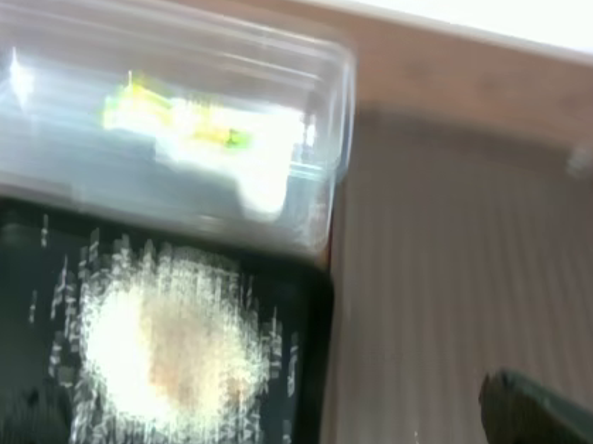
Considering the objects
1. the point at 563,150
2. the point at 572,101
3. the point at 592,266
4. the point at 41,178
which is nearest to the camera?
the point at 41,178

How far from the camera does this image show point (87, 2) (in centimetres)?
36.7

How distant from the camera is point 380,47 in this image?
21.66 inches

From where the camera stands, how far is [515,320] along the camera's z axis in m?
0.394

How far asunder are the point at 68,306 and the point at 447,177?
0.360 meters

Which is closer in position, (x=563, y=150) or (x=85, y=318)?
(x=85, y=318)

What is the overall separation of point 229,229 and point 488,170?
0.911ft

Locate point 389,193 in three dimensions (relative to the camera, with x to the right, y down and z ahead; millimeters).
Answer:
(87, -27, 438)

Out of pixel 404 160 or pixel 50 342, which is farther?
pixel 404 160

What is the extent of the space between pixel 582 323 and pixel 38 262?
450 mm

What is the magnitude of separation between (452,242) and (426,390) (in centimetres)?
13.9

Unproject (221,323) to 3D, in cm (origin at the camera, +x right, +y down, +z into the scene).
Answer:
(-5.6, 7.5, 33.7)

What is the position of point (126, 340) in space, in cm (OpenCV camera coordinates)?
(-12.0, 8.3, 31.6)

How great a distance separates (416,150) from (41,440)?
1.452ft

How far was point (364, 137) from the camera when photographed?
1.535 ft

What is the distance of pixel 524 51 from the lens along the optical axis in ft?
1.985

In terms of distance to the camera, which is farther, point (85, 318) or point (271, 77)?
point (271, 77)

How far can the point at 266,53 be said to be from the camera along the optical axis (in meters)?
0.383

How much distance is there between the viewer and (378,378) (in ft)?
1.125

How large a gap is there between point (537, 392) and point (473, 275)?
0.348m

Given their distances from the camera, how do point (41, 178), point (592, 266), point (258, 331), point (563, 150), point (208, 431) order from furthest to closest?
point (563, 150), point (592, 266), point (41, 178), point (258, 331), point (208, 431)

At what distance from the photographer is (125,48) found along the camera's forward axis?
0.400m

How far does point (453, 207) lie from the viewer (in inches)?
17.51
